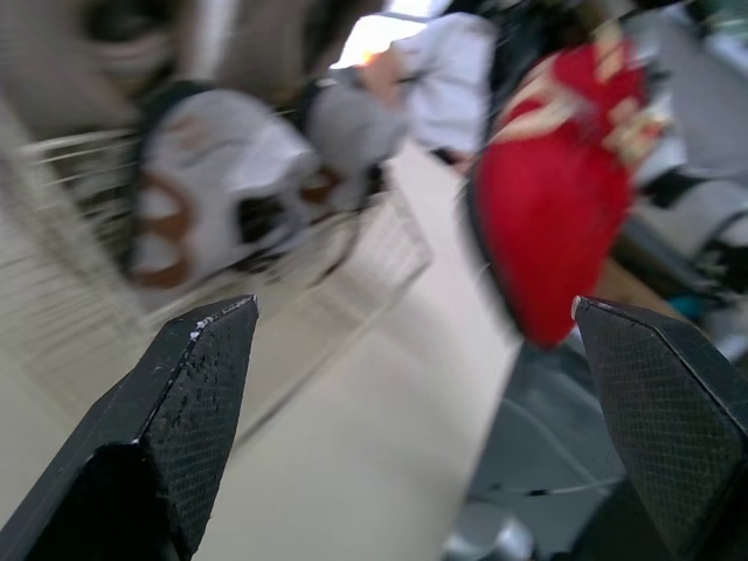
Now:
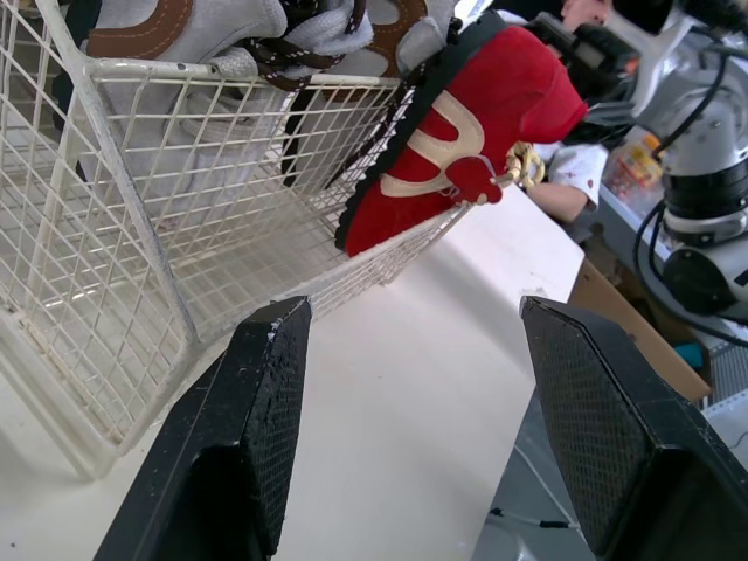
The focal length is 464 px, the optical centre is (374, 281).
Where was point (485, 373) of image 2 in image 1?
[457, 387]
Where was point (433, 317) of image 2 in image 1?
[409, 347]
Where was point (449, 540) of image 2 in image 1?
[429, 529]
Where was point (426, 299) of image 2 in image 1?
[402, 333]
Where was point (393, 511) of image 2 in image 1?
[384, 514]
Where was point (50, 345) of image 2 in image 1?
hidden
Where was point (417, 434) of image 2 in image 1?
[400, 451]
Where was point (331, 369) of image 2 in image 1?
[327, 413]
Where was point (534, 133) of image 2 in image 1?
moved
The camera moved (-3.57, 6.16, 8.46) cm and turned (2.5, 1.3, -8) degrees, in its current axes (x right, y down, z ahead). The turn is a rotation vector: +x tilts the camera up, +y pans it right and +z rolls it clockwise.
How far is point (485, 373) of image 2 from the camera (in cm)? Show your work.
Match in image 1: (457, 387)
Lens distortion: small
Corrected for the turn = (457, 387) rotated by (-2.5, -1.3, 8) degrees = (430, 418)
Disparity in x = 430 − 485 = -55 px
Pixels from centre = 430 − 374 = 56 px
Depth = (focal length × move right − pixels from centre × move ahead) / disparity = (464 × (-3.57) − 56 × 8.46) / (-55) = (-1656.48 − 473.76) / (-55) = -2130.24 / (-55) = 38.7 cm
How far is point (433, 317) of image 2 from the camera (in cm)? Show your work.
Match in image 1: (409, 347)
Lens distortion: small
Corrected for the turn = (409, 347) rotated by (-2.5, -1.3, 8) degrees = (388, 371)
Disparity in y = 371 − 317 = 54 px
Pixels from centre = 371 − 281 = 90 px
Depth = (focal length × move down − pixels from centre × move ahead) / disparity = (464 × 6.16 − 90 × 8.46) / 54 = (2858.24 − 761.4) / 54 = 2096.84 / 54 = 38.8 cm
